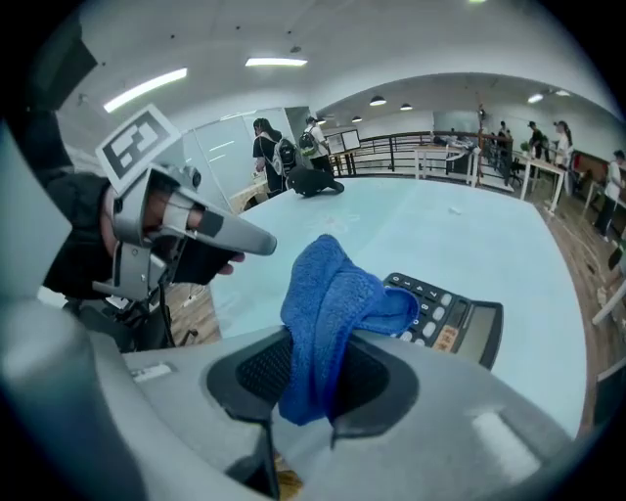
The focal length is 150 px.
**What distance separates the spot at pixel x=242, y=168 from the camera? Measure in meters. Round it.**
About 2.76 m.

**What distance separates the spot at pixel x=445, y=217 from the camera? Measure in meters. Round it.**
About 0.27 m.

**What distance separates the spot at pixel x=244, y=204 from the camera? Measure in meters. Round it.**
About 2.26 m.

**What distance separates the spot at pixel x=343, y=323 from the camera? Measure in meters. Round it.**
About 0.08 m.

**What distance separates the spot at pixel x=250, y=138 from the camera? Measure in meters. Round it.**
About 2.62 m.

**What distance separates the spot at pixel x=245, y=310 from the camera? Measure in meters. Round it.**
About 0.23 m.

